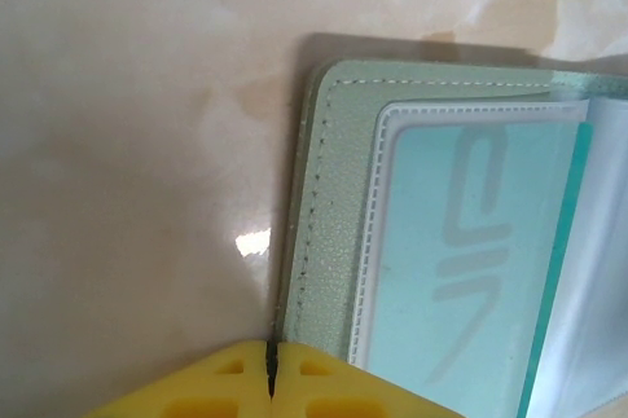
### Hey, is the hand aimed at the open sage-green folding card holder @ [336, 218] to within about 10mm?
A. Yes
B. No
B

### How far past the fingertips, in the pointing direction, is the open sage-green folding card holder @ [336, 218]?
6mm.

